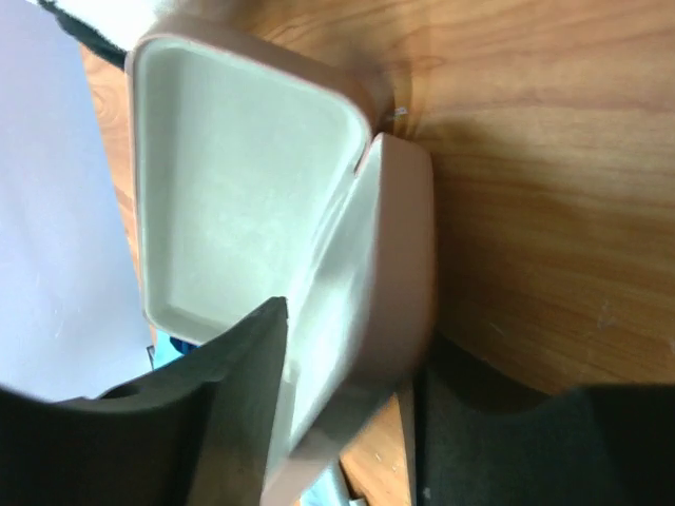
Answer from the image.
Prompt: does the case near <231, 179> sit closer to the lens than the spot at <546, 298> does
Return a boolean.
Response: false

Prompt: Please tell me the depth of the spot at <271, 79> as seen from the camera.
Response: approximately 12.0 centimetres

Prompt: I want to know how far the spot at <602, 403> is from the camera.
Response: approximately 3.2 centimetres

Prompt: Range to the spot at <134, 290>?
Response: approximately 71.3 centimetres

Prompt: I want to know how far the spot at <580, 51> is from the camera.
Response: approximately 8.4 centimetres

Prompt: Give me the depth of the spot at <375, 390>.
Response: approximately 9.2 centimetres

